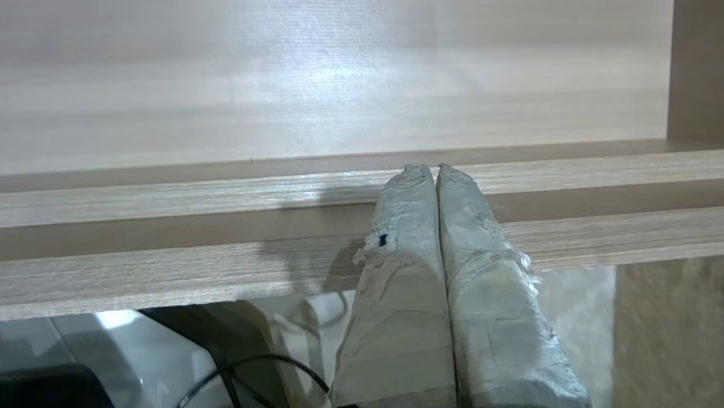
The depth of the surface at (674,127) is 403mm.
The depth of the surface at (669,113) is 406mm.
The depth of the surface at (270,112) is 368mm.
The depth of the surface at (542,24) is 381mm.
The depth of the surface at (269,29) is 357mm.
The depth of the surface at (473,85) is 382mm.
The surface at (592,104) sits 402mm from the camera.
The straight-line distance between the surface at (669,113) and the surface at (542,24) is 143mm.
